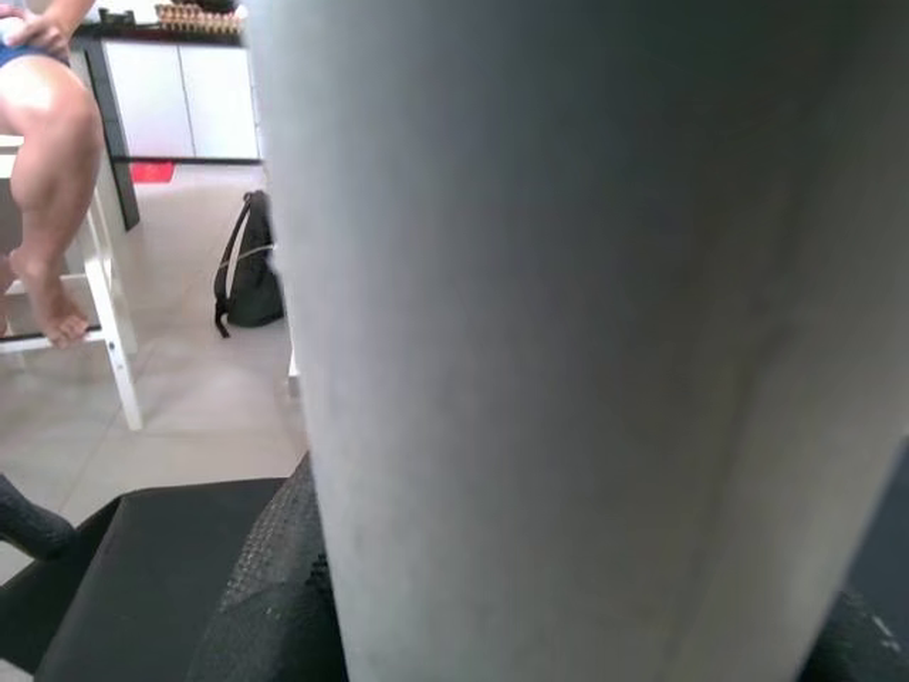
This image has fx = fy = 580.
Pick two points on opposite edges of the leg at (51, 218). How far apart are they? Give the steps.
Physical span ≈ 50.0 cm
Opposite edges: (51, 60), (51, 340)
Span in the image = 340 − 60 = 280 px
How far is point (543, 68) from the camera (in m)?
0.044
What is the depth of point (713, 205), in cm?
4.5
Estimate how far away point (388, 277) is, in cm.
5.2
